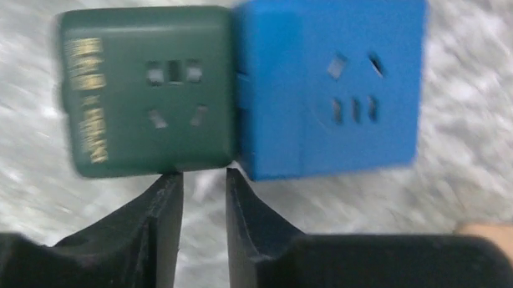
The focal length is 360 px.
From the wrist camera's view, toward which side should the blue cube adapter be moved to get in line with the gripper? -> left
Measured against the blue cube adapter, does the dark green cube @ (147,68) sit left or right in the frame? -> left
